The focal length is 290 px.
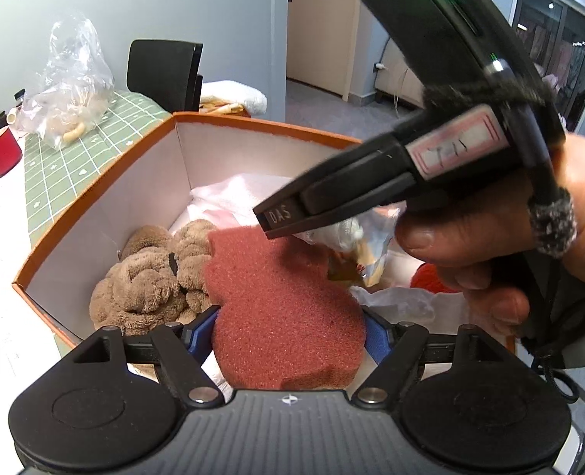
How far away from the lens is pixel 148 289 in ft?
0.58

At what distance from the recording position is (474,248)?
8.2 centimetres

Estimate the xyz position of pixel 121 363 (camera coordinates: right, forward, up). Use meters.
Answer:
(-0.049, 0.066, -0.036)

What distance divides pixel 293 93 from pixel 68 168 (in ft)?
7.52

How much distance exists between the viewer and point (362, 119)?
205.3 centimetres

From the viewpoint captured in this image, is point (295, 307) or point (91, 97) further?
point (91, 97)

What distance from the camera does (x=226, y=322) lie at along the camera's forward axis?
0.434ft

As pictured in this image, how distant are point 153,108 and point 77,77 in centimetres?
19.6

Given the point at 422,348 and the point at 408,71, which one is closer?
the point at 422,348

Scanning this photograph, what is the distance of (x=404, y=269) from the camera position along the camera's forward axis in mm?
260

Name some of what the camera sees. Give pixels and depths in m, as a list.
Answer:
- brown plush toy [145,282]: 0.178 m
- red sponge [284,301]: 0.141 m
- orange box [249,123]: 0.232 m

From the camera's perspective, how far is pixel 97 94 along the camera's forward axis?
423mm

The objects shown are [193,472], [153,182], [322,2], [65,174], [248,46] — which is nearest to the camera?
[193,472]

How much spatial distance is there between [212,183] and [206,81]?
38.42 inches

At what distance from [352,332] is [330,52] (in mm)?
2529

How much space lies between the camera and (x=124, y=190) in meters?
0.21

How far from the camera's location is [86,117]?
0.43 metres

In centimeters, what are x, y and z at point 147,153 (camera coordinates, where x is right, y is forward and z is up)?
(-13.2, 23.3, 7.7)
